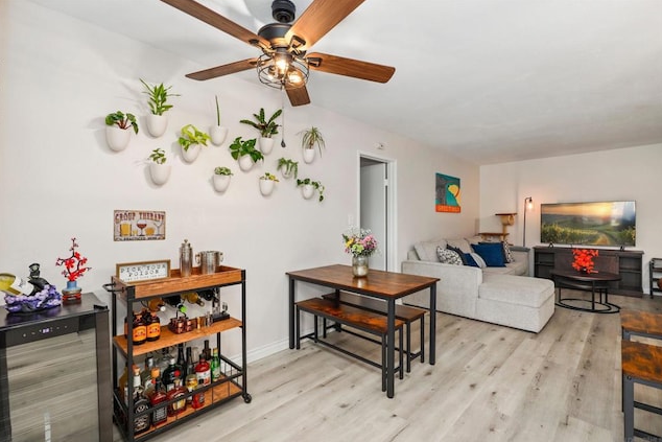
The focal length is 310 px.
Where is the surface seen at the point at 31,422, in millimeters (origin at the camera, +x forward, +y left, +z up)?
(1411, 1344, -906)

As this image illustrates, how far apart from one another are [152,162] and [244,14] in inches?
44.3

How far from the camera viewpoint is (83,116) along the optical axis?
6.25 ft

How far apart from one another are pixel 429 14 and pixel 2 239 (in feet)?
8.69

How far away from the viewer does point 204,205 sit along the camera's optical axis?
2436mm

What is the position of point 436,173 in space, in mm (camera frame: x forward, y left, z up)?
(5224, -1763, 781)

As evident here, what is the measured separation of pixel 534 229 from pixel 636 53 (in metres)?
4.44

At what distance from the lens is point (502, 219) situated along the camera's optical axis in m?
6.32

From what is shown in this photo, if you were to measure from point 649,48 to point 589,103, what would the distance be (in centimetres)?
112

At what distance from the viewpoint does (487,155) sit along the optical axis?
5.67 m

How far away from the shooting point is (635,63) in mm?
2409

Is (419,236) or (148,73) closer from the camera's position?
(148,73)

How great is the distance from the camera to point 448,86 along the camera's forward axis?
2.81m

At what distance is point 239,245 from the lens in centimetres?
265

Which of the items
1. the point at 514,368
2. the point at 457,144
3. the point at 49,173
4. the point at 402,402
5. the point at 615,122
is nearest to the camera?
the point at 49,173

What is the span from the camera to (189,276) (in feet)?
6.60

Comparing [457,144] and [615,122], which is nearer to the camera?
[615,122]

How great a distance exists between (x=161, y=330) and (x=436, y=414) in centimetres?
187

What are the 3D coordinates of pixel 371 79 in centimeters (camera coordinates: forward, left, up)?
(190, -24, 85)

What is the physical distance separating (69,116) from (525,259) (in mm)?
6519

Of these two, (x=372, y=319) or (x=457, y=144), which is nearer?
(x=372, y=319)

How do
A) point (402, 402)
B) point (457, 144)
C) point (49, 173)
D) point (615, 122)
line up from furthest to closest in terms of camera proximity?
point (457, 144) → point (615, 122) → point (402, 402) → point (49, 173)

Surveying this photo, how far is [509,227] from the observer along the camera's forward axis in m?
6.42
